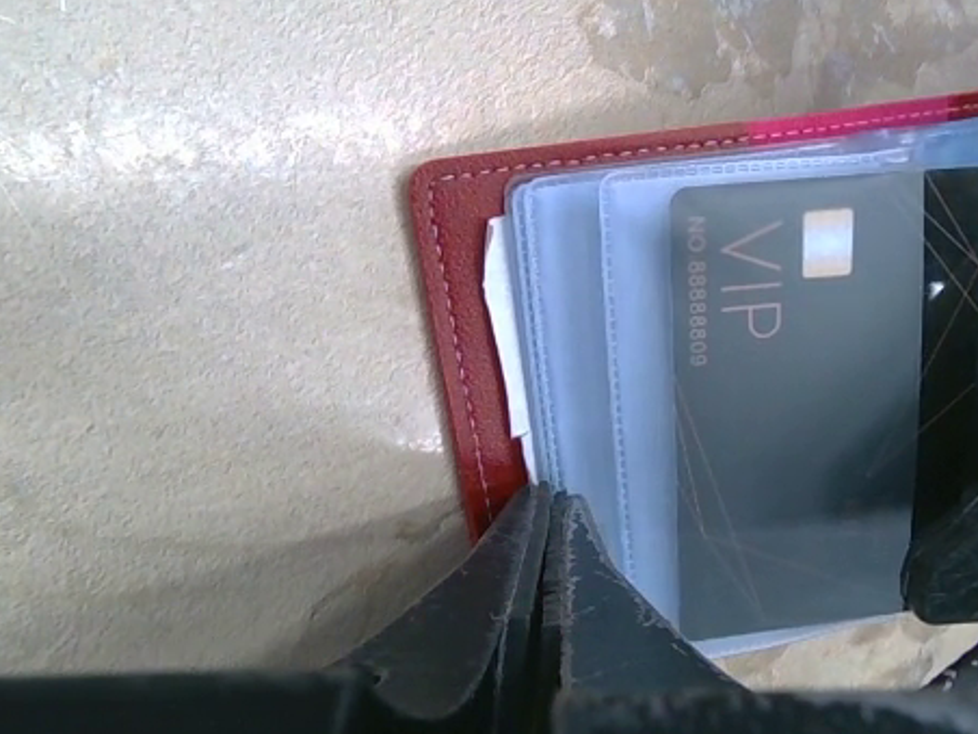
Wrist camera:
85 millimetres wide hole, the black card pass or not
Answer yes or no.
yes
Quick one: depth of the black card? No need to be exact.
roughly 145 millimetres
